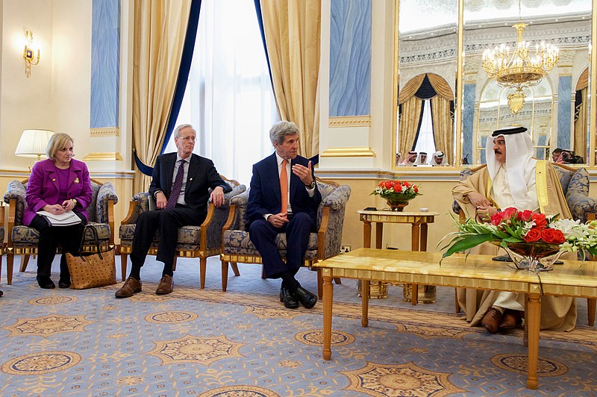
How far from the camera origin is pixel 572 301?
2955 mm

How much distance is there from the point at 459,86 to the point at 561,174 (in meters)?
1.50

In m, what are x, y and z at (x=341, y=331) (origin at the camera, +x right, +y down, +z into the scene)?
(0.24, 0.74, 2.81)

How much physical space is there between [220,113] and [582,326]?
14.7ft

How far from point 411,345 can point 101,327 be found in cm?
170

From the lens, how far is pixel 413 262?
7.84ft

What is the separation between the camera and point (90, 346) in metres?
2.48

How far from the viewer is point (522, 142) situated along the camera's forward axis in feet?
11.0

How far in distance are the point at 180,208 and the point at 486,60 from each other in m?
3.14

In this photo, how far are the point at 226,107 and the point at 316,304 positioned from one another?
3406 millimetres

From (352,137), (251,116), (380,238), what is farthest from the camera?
(251,116)

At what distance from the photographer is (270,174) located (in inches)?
155

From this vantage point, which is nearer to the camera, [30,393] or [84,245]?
[30,393]

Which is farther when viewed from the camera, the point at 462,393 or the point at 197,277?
the point at 197,277

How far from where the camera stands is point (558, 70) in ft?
15.1

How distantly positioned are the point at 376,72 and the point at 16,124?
4.31m

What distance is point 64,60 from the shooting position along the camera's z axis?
6543mm

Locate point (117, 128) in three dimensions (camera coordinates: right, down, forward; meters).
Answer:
(-2.19, -0.84, 6.14)

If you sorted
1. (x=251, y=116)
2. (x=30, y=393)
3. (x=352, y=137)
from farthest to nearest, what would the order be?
(x=251, y=116) → (x=352, y=137) → (x=30, y=393)

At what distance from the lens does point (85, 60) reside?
6.43 m

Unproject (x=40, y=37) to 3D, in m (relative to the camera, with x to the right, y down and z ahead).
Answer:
(-3.27, -2.04, 6.44)

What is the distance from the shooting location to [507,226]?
212 cm

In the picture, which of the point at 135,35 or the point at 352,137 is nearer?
the point at 352,137
